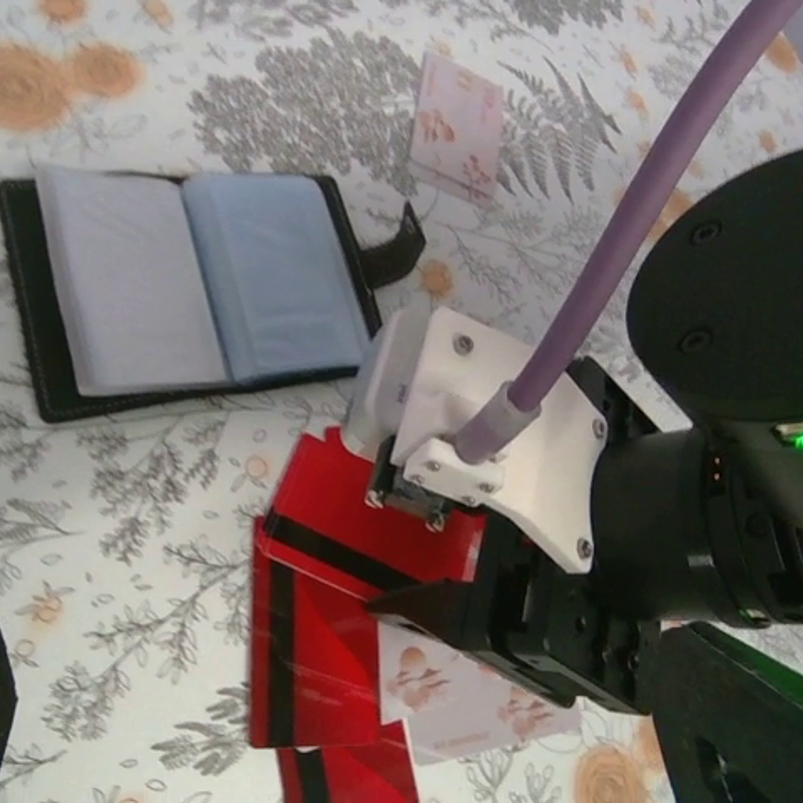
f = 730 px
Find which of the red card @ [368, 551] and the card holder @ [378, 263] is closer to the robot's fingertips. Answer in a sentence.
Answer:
Of the red card @ [368, 551] and the card holder @ [378, 263], the one with less distance to the fingertips is the red card.
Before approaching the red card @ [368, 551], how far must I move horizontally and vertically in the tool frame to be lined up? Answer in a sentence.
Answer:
In the end effector's frame, pointing the fingers straight at the red card @ [368, 551] calls for a shift of 15 mm right and 111 mm down.
